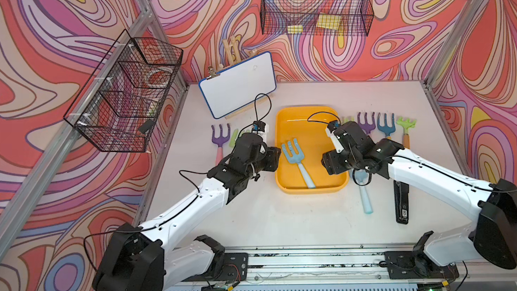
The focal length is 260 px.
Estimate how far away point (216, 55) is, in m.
1.146
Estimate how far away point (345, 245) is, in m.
0.813
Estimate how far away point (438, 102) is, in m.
1.205
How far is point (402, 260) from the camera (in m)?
0.753
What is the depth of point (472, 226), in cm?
51.7
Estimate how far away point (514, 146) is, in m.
0.775
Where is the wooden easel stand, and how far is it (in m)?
(231, 53), 0.928 m
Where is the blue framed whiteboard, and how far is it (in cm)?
(221, 91), 92.8 cm
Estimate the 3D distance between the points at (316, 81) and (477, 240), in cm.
90.8
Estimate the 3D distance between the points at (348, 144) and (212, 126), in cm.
61.9
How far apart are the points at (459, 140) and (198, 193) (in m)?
1.026
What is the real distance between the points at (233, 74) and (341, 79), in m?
0.554
